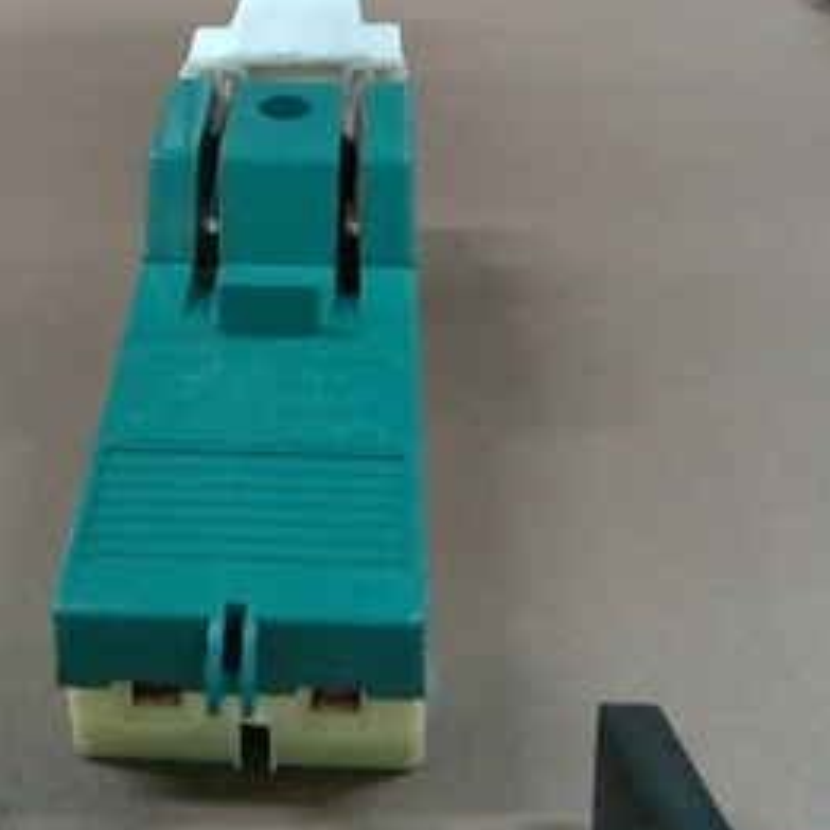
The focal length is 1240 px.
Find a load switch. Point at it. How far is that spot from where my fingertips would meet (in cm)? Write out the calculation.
Where the fingertips would meet: pixel (234, 778), depth ≈ 16.4 cm
Load switch: pixel (249, 411), depth ≈ 16.5 cm
Forward = object depth − fingertip depth = 16.5 − 16.4 = 0.1 cm
Right of the fingertips ≈ 0.2 cm
Down from the fingertips ≈ -4.9 cm
Distance = √(forward² + right² + down²) = √(0.1² + 0.2² + (-4.9)²) = 4.9 cm
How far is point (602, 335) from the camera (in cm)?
22.9
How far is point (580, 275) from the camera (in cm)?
24.6
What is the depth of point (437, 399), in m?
0.215
